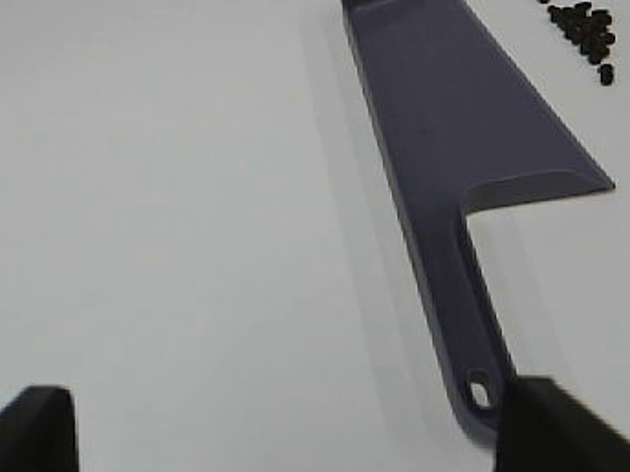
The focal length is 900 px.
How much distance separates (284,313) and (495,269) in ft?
0.337

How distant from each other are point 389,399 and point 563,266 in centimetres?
11.0

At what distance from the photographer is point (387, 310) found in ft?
1.392

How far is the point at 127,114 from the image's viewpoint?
51.4 cm

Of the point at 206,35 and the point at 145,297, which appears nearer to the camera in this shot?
the point at 145,297

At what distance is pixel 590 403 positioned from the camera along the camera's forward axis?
1.279 ft

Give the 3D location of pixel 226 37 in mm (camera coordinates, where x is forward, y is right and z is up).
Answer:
(553, -55, 123)

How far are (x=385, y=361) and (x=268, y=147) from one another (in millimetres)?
147

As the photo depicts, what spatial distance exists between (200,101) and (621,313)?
25.4cm

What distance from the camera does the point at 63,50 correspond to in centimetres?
55.3

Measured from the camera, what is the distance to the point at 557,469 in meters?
0.100

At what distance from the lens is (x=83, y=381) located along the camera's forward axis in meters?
0.407

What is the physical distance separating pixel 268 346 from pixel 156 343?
5.2 cm

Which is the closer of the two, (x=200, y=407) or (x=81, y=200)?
(x=200, y=407)

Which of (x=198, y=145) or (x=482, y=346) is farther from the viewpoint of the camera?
(x=198, y=145)

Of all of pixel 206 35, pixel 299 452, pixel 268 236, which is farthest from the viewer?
pixel 206 35

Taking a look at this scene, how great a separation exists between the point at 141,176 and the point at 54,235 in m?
0.056

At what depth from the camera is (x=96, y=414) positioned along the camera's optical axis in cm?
39.6

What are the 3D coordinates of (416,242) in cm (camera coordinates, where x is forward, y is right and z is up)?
(44.4, 5.0, -0.3)

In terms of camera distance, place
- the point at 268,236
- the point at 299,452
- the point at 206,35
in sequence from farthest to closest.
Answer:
the point at 206,35 > the point at 268,236 > the point at 299,452

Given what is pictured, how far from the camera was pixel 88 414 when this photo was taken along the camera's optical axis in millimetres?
397

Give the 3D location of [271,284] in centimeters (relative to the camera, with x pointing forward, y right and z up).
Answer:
(43.6, -2.1, -2.3)

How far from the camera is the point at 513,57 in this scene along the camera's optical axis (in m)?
0.528
